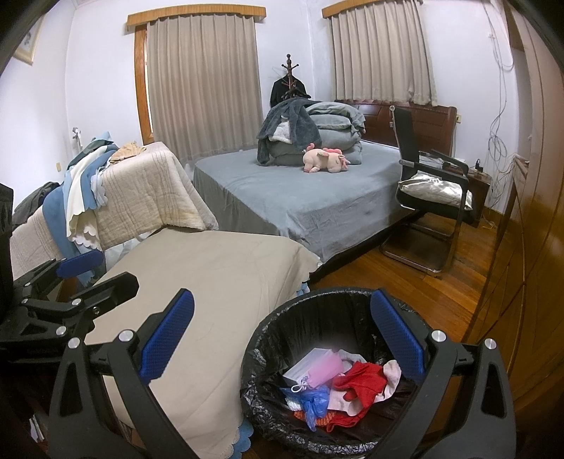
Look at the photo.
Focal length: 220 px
deeper of pixel column 290, row 156 and the beige-covered table at column 212, row 282 = pixel column 290, row 156
distance from the beige-covered table at column 212, row 282 to the pink-and-white box at column 317, row 363 = 31 centimeters
the pink-and-white box at column 317, row 363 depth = 36 centimeters
pixel column 154, row 110 z-depth = 188 centimeters
pixel column 384, row 81 observed depth = 188 centimeters
